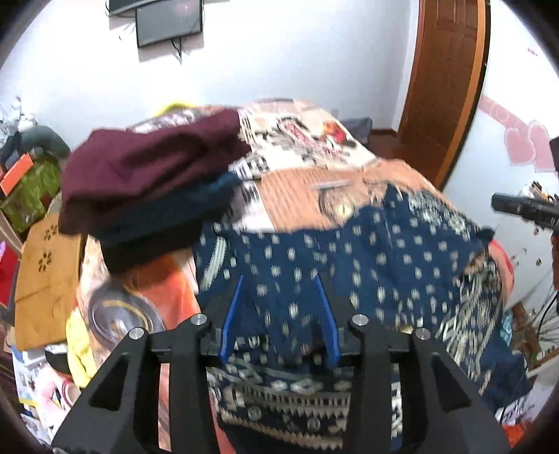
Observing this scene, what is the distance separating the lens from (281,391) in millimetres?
148

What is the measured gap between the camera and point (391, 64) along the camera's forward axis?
4.483 feet

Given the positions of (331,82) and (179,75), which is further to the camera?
(331,82)

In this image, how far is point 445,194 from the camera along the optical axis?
41.69 inches

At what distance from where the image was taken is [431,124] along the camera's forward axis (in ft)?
4.705

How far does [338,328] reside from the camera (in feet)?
0.247

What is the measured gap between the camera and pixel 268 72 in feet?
3.844

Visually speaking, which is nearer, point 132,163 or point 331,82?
point 132,163

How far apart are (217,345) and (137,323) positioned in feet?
0.818

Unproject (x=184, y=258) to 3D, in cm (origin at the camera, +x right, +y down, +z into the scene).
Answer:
(-15.3, 5.3, 32.0)

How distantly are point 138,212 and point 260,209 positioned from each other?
0.663 ft

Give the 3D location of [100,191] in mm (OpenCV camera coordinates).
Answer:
(-181, -34, 159)

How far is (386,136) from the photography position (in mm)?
1919

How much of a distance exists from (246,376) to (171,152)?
25.2 cm

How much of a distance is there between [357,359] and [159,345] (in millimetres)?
74

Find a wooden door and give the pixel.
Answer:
(444, 87)

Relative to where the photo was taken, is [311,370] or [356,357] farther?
[311,370]

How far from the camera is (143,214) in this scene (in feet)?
0.741
